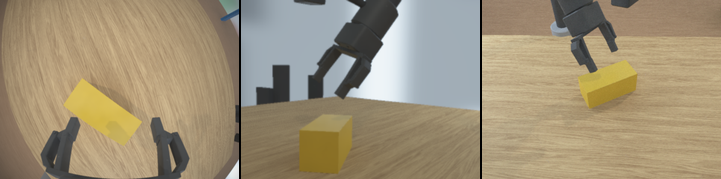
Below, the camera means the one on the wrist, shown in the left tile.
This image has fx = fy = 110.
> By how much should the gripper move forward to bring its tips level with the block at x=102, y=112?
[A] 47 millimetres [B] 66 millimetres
[A]
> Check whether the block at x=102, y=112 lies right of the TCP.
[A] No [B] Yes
[A]
